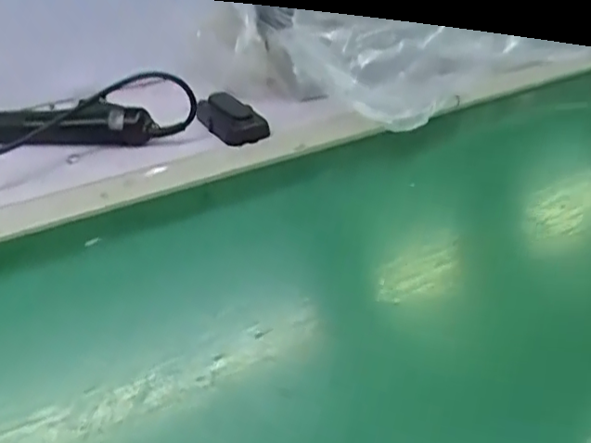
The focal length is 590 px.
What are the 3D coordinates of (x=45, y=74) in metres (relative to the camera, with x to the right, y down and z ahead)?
(-0.436, -0.257, 1.017)

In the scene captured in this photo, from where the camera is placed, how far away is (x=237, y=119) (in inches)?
24.95

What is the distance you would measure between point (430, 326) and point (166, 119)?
594 millimetres

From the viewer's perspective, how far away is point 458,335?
1.025m

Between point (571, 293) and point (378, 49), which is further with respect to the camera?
point (571, 293)

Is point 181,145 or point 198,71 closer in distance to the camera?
point 181,145

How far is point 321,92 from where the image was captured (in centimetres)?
68.9

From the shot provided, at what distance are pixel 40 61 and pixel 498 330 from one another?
924 mm

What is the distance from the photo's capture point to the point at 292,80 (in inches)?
29.02

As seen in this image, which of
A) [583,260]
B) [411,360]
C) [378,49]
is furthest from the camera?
[411,360]

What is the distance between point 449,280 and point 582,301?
0.915ft

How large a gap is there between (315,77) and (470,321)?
549 millimetres

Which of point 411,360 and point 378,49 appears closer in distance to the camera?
point 378,49

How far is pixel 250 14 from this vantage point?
2.555 feet

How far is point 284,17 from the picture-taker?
29.12 inches

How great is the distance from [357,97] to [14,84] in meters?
0.739

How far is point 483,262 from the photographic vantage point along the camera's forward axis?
2.929 ft

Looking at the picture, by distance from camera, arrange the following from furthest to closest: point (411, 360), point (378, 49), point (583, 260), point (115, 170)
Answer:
point (411, 360) > point (583, 260) > point (378, 49) > point (115, 170)

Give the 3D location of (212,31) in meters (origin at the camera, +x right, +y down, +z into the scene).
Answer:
(-0.104, -0.240, 0.737)

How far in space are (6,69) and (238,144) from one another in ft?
2.180

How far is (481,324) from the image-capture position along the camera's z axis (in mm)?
1011

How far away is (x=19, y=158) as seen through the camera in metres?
0.611

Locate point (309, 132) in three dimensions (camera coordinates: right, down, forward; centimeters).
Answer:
(1.5, -9.5, 61.9)
